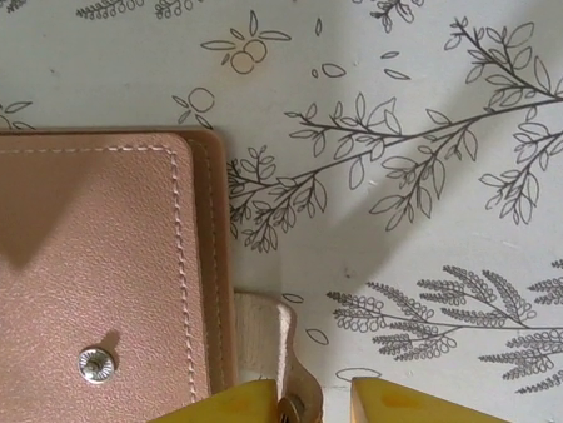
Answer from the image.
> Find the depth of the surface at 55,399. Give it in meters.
About 0.118 meters.
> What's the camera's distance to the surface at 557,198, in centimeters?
The surface at 557,198 sits about 10.9 centimeters away.
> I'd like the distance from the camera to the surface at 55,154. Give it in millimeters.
It's about 101 millimeters away.
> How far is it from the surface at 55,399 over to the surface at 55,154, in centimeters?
Roughly 5.9 centimeters.
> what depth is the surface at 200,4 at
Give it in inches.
Around 4.3 inches.
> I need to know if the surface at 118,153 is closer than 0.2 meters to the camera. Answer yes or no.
Yes.
